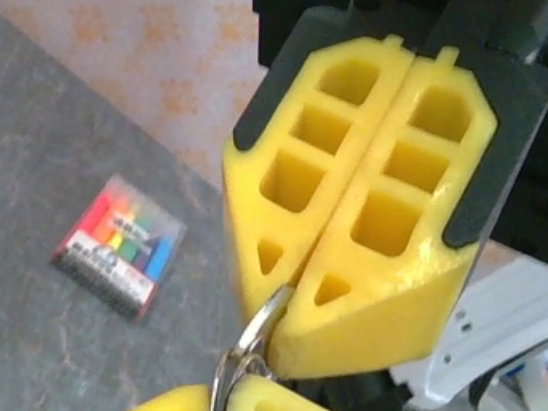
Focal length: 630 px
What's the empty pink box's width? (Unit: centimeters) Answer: not in the image
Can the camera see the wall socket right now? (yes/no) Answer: no
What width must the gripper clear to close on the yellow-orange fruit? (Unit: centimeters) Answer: not in view
